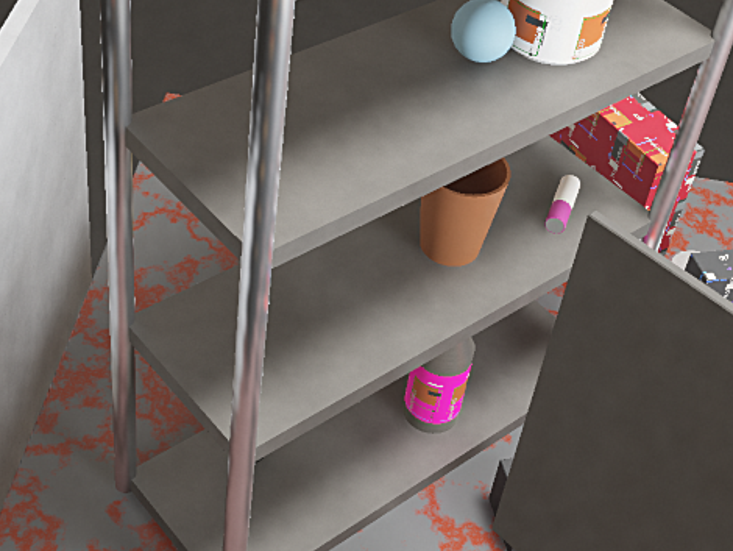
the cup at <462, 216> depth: 102.9 cm
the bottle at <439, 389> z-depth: 115.9 cm
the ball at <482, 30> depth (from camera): 91.9 cm
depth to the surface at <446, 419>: 119.2 cm
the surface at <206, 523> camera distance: 110.6 cm
